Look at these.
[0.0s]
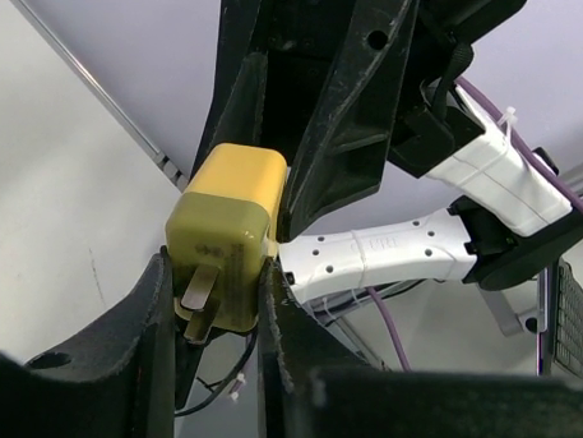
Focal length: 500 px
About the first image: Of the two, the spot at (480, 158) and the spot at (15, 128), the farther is the spot at (15, 128).
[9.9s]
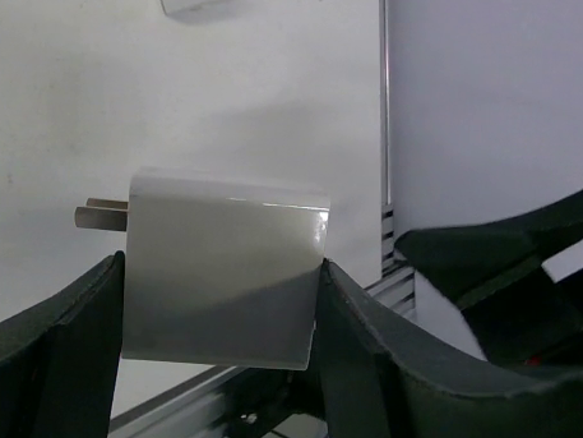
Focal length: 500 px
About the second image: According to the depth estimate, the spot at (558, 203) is 0.27 m from the camera.
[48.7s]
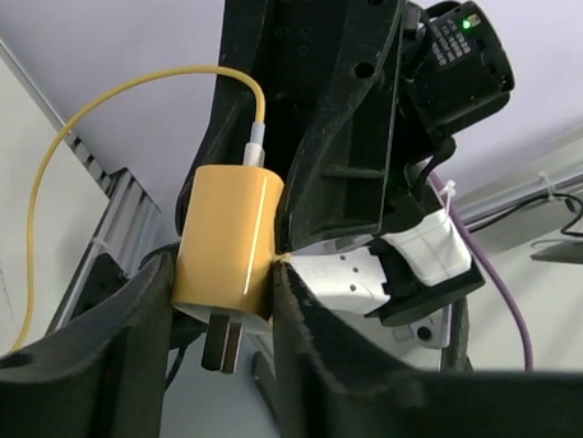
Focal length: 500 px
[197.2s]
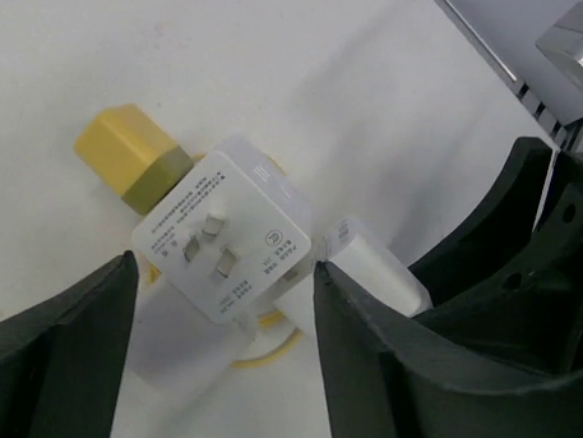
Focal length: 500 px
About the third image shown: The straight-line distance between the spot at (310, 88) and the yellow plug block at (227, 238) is 0.08 m.
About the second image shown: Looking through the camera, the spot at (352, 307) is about 0.11 m away.
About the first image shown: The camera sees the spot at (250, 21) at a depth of 0.19 m.
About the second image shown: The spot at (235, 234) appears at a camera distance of 0.14 m.
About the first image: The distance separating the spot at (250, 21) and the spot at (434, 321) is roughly 0.92 m.
